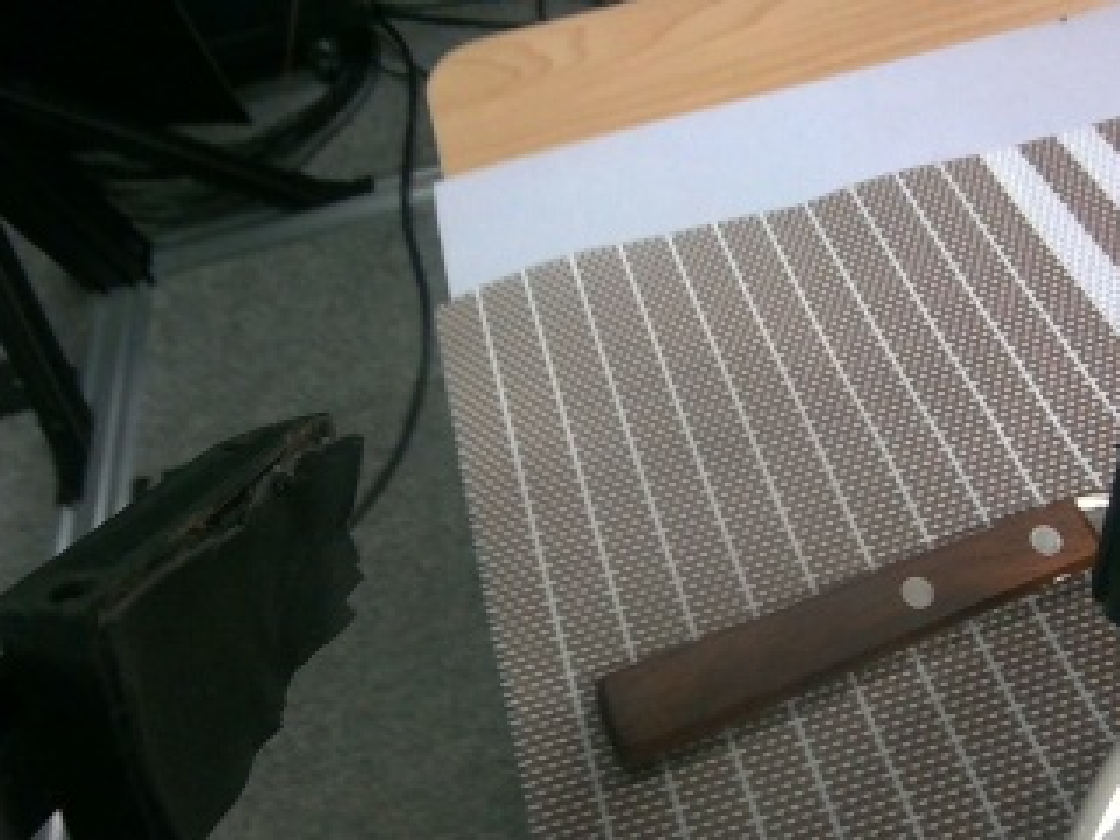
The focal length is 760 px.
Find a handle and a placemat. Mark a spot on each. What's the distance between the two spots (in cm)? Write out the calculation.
Handle: at (708, 680), depth ≈ 13.5 cm
Placemat: at (771, 393), depth ≈ 16.9 cm
Offset across the image ≈ 5.5 cm
Depth offset = 16.9 - 13.5 = 3.4 cm
Total distance = √(offset across the image² + depth offset²) = √(5.5² + 3.4²) = 6.5 cm
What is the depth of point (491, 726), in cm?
73.0
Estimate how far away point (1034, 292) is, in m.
0.177
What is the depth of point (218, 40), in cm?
112.2
